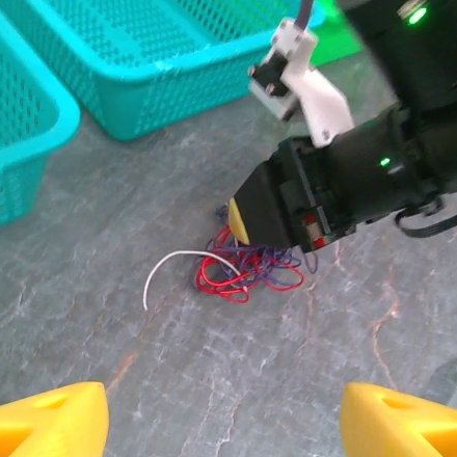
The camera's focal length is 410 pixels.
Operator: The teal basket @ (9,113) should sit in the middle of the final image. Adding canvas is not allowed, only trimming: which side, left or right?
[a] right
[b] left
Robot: [a] right
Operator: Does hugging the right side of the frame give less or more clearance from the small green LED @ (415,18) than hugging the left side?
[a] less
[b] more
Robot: [a] less
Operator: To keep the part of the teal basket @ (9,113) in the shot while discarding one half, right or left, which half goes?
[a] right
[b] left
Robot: [a] right
